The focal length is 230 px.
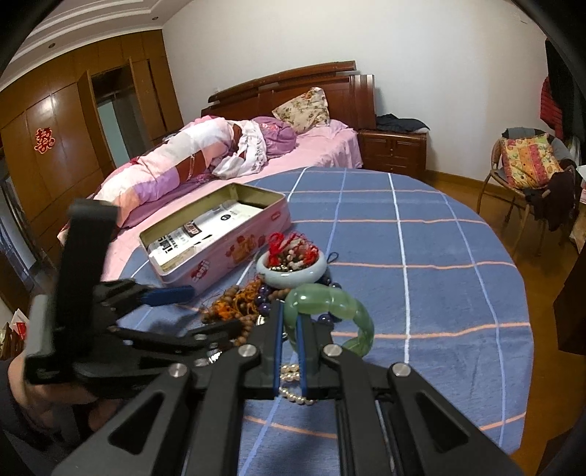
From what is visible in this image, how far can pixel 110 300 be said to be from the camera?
0.451 feet

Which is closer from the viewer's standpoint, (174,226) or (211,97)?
(174,226)

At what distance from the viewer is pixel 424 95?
48.61 inches

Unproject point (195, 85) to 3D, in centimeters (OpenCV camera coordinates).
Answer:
(-118.7, -216.2, 218.8)

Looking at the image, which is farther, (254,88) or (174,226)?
(254,88)

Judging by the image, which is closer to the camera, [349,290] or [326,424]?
[326,424]

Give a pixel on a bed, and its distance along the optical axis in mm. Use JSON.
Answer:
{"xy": [322, 150], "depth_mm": 1185}

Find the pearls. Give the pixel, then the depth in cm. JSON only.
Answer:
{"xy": [293, 397], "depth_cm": 13.8}

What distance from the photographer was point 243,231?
26.7 cm

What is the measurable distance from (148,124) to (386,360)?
10.773ft

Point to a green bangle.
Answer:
(330, 297)

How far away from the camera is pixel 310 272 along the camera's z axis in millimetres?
205

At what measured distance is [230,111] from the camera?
6.733 feet

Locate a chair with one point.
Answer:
(496,160)

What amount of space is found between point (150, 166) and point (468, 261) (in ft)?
3.79

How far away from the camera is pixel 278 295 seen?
0.20 meters

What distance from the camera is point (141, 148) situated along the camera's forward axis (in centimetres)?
248.2

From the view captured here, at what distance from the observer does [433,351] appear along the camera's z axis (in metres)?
0.14

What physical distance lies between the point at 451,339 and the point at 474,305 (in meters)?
0.05

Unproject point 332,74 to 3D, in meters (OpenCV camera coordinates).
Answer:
(0.386, -1.466, 1.430)

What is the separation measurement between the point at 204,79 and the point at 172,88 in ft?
2.29

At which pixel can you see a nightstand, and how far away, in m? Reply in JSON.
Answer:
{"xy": [392, 150], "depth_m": 1.386}
